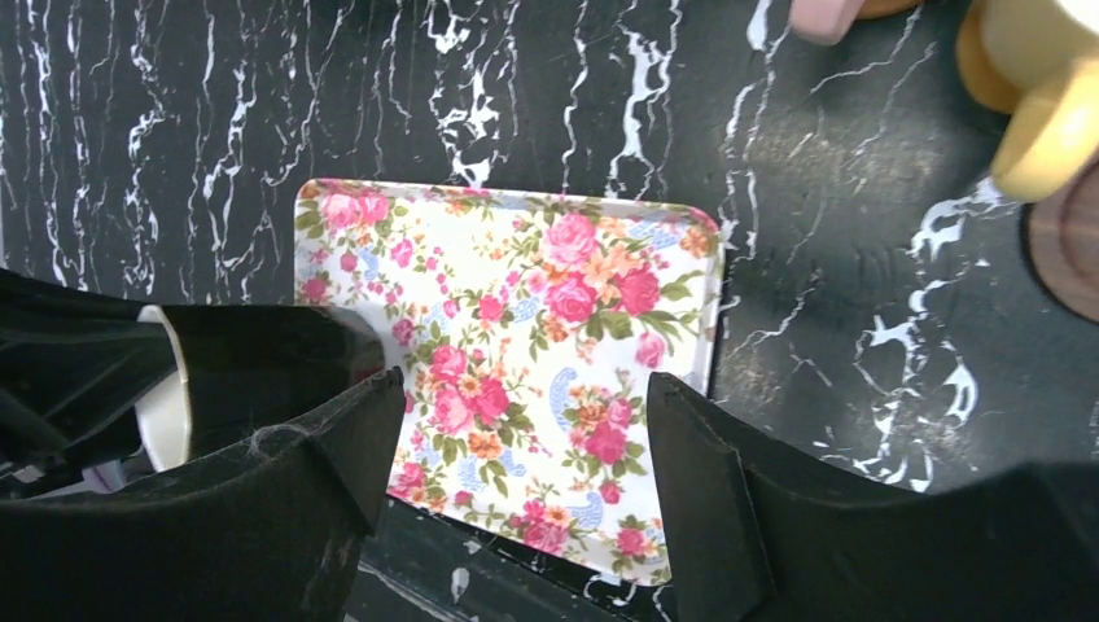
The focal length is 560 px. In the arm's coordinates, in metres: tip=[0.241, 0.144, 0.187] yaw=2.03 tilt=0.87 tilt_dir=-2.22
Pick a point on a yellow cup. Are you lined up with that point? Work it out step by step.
Yellow cup: pixel (1028, 39)
Spot straight below the gripper: (682, 315)
Gap right in the image: about 0.122 m
Gap up in the image: about 0.097 m
Image right, in the arm's axes = (cos(yaw), sin(yaw)) = (cos(2.03), sin(2.03)) = (-0.443, 0.896)
Image up, in the arm's axes = (-sin(yaw), cos(yaw)) = (-0.896, -0.443)
Move = gap right * image right + gap up * image up = 0.122 * (-0.443, 0.896) + 0.097 * (-0.896, -0.443) = (-0.141, 0.066) m
Target = tip + move = (0.241, 0.144) + (-0.141, 0.066) = (0.100, 0.210) m
Length of the move = sqrt((-0.141)^2 + 0.066^2) = 0.156 m
Lined up (within 0.02 m)? 0.156 >= 0.02, so no
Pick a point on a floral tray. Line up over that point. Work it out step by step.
Floral tray: pixel (532, 297)
Spot straight below the gripper: (682, 315)
Gap right in the image: about -0.089 m
Gap up in the image: about 0.006 m
Image right, in the arm's axes = (cos(yaw), sin(yaw)) = (cos(2.03), sin(2.03)) = (-0.443, 0.896)
Image up, in the arm's axes = (-sin(yaw), cos(yaw)) = (-0.896, -0.443)
Move = gap right * image right + gap up * image up = -0.089 * (-0.443, 0.896) + 0.006 * (-0.896, -0.443) = (0.034, -0.082) m
Target = tip + move = (0.241, 0.144) + (0.034, -0.082) = (0.275, 0.062) m
Length of the move = sqrt(0.034^2 + (-0.082)^2) = 0.089 m
Lined up before moving (within 0.02 m)? 0.089 >= 0.02, so no
